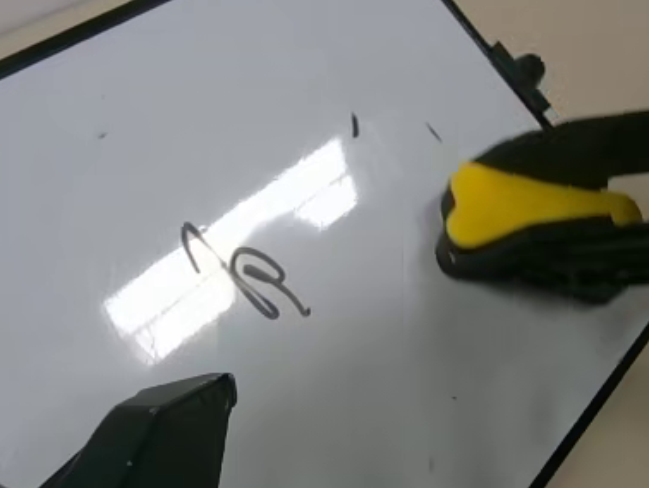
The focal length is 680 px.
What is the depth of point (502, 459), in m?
0.211
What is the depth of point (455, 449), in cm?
20.5
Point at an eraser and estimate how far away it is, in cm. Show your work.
Position in the image: (533, 208)
Opposite edges: (452, 205), (636, 205)
Size in the image = 636 - 452 = 184 px
Real size ≈ 5.9 cm
Distance = focal length * real size / size in the image = 680 * 5.9 / 184 = 21.8 cm
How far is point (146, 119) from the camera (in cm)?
18.8
